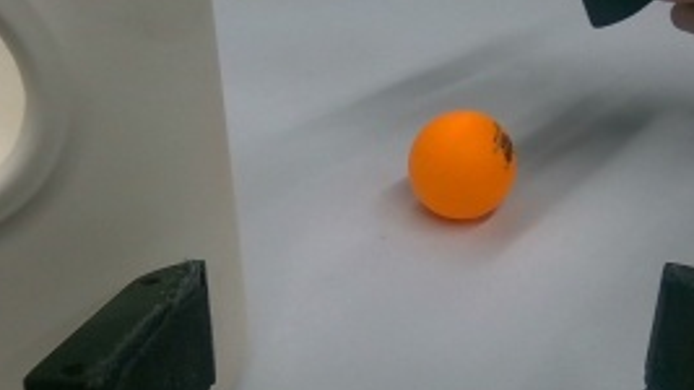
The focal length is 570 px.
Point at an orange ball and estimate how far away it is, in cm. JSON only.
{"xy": [461, 154], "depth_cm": 20.1}
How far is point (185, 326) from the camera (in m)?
0.077
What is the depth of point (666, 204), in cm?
24.1
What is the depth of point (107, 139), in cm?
9.4
